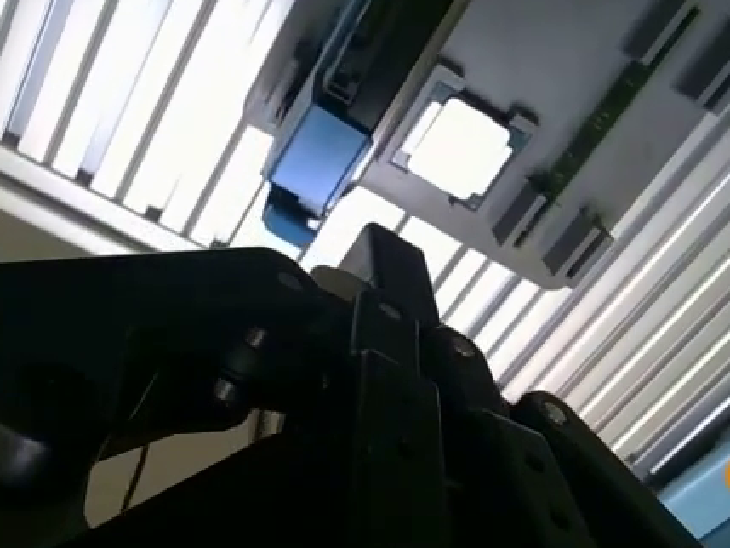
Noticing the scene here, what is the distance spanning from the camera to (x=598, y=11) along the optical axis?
0.322m

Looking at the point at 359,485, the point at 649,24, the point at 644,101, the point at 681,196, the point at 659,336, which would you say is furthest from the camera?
the point at 659,336

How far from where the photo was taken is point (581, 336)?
41.6 centimetres

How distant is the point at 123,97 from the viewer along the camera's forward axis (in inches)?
13.37

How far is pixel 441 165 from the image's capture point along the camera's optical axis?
34.0 centimetres

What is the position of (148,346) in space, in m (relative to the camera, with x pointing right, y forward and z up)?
(-0.029, 0.090, -0.010)

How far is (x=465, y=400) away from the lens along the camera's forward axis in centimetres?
10.8

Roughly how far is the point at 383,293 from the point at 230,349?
1.43 inches

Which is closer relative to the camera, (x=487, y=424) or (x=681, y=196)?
(x=487, y=424)

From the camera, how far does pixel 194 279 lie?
0.102 m

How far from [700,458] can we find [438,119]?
0.316 metres

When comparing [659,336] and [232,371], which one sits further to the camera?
[659,336]

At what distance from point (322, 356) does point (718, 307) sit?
37.6cm

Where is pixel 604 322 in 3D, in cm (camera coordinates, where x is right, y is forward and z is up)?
(14.7, 41.2, -3.0)

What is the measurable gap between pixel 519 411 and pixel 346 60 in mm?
113

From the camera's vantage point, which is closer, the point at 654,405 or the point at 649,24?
the point at 649,24

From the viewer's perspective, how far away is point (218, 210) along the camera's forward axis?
369mm

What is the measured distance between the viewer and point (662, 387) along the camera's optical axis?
17.24 inches

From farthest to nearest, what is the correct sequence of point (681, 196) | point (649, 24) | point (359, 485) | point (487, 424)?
point (681, 196) > point (649, 24) > point (487, 424) > point (359, 485)

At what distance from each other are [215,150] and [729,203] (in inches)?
11.21

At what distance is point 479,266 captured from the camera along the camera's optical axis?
391 millimetres

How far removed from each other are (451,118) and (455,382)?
0.776 ft

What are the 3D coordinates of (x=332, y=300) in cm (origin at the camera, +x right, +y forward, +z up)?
(-0.6, 12.0, -0.5)
